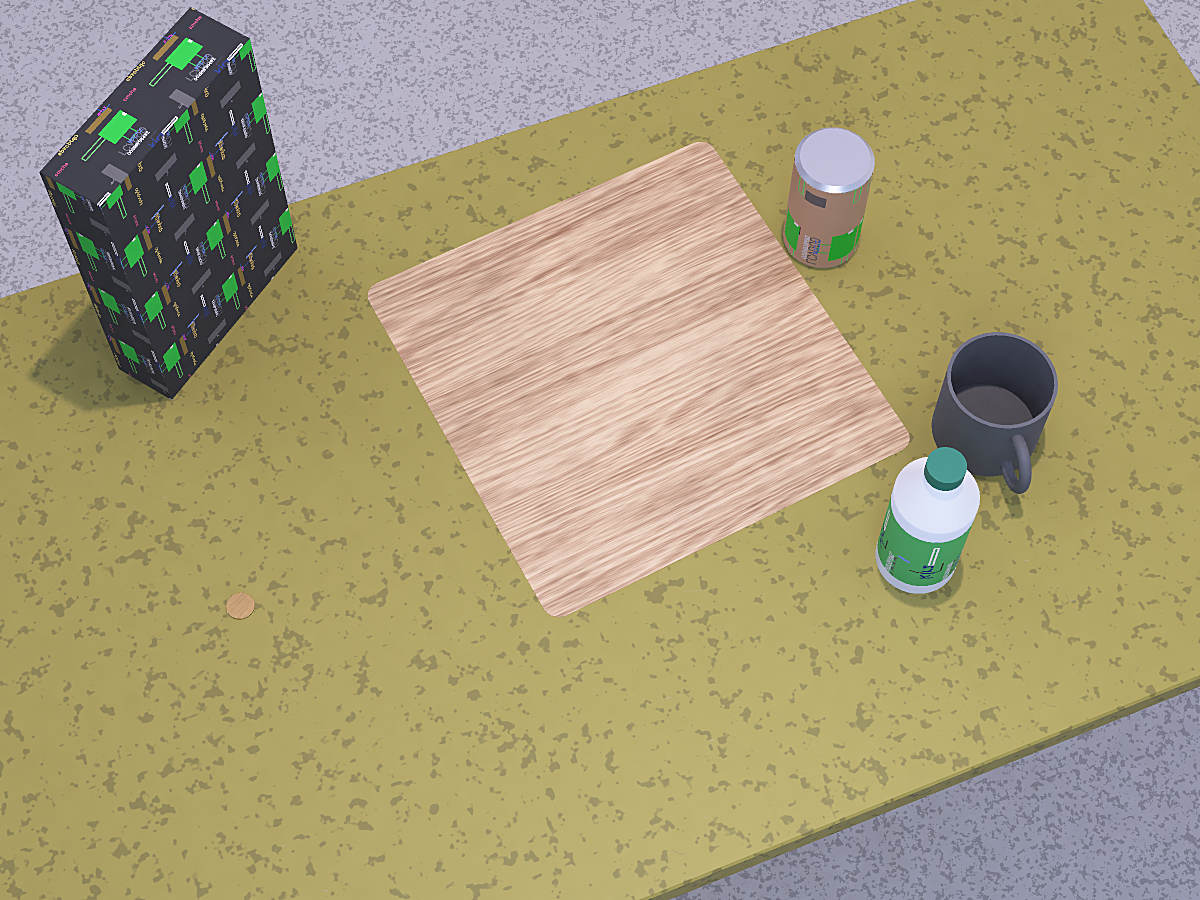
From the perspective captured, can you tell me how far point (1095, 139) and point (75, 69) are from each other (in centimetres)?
151.3

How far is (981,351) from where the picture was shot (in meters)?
1.692

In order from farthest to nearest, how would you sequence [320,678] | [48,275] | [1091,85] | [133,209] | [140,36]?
[140,36]
[48,275]
[1091,85]
[320,678]
[133,209]

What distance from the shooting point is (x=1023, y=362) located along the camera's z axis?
1.692 metres

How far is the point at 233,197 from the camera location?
1.652 meters

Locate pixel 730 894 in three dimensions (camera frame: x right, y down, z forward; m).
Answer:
(0.144, 0.491, 2.291)

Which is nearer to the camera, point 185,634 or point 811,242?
point 185,634

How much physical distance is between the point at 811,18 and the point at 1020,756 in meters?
1.494

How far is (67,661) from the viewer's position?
162.7 cm

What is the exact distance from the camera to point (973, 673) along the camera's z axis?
162.6 cm

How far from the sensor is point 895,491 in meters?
1.571

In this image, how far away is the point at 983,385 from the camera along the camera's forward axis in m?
1.741

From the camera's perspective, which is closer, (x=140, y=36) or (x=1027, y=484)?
(x=1027, y=484)

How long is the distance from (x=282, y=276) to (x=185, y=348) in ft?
0.412

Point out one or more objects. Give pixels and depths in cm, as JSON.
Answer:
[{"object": "box", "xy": [175, 202], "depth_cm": 157.3}, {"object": "coin", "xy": [240, 606], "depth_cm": 164.7}]

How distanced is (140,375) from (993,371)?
71.0 centimetres

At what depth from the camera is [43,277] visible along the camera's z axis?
265.6 cm

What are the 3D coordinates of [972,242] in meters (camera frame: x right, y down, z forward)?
(0.326, -0.181, 1.811)
